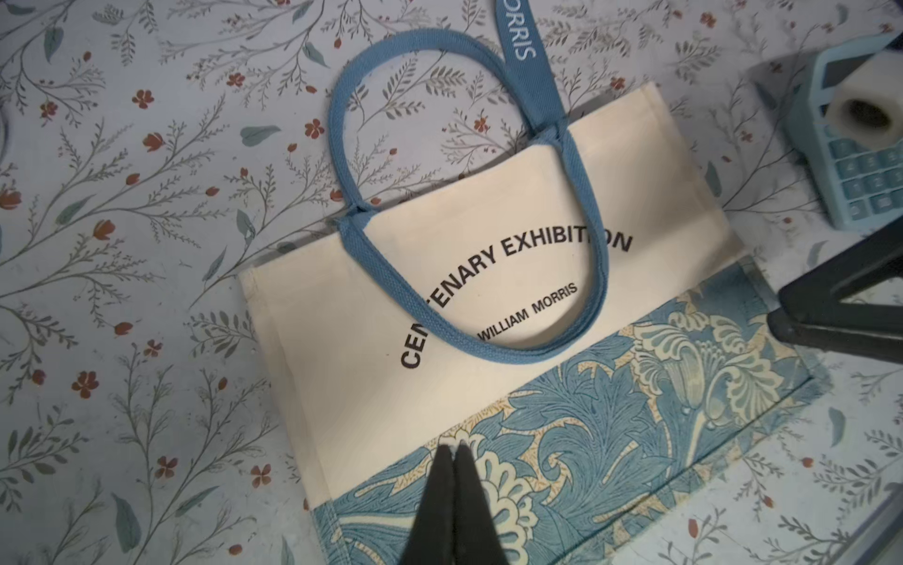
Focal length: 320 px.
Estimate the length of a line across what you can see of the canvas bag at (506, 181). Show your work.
Real size: about 37.5 cm
Edge pixels: (257, 329), (657, 92)
Size in the image = sqrt((657 - 257)^2 + (329 - 92)^2) = 465 px
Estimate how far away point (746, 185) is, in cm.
28.3
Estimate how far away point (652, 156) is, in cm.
27.7
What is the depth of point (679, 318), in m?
0.252
